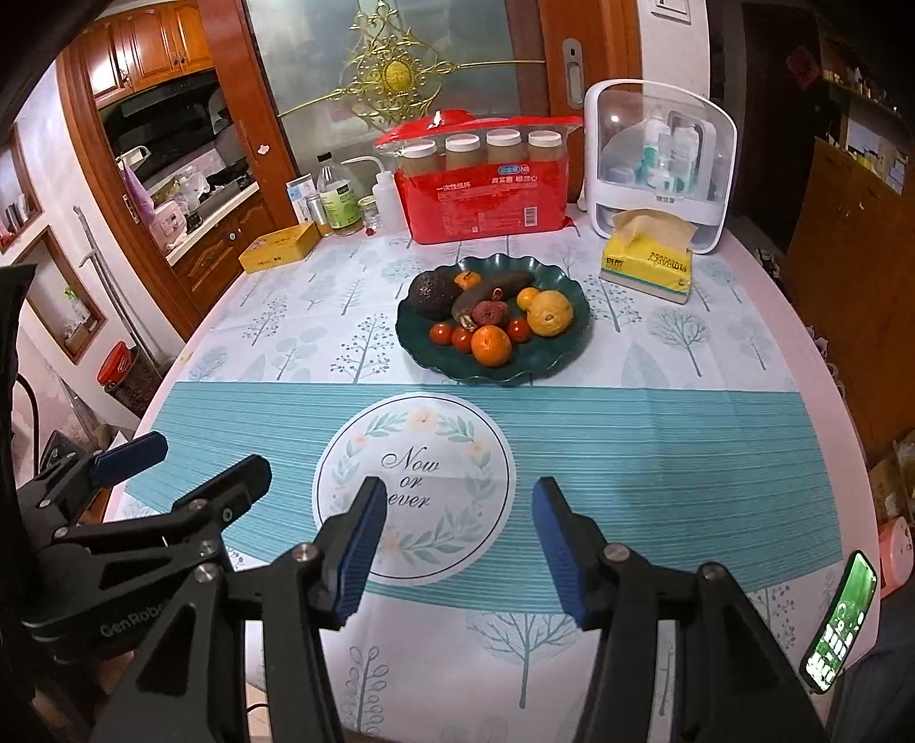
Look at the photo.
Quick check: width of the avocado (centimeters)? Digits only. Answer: 5.9
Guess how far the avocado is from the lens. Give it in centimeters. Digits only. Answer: 41.1
